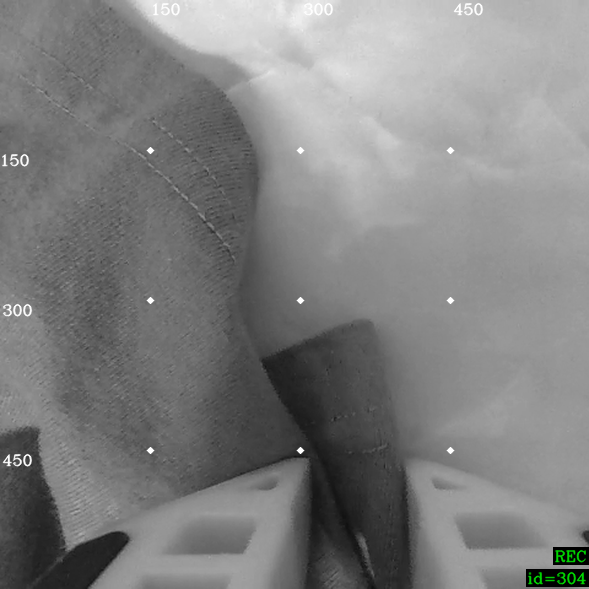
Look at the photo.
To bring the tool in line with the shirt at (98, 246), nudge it left.
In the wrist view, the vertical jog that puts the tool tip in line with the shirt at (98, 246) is 4.2 centimeters up.
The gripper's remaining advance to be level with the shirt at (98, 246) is 1.9 centimeters.
